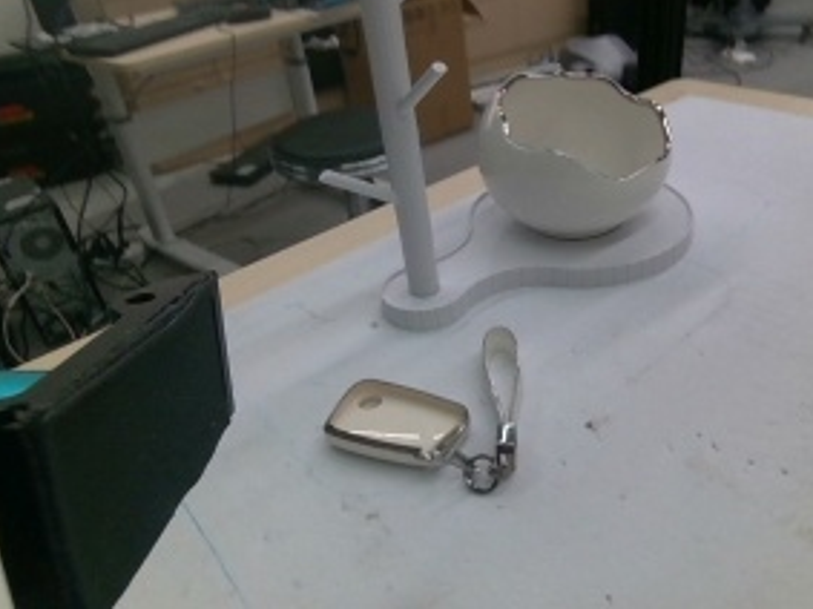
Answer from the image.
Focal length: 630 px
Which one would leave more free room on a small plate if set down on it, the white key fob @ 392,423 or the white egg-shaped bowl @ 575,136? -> the white key fob
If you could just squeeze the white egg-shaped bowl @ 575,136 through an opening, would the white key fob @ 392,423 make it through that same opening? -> yes
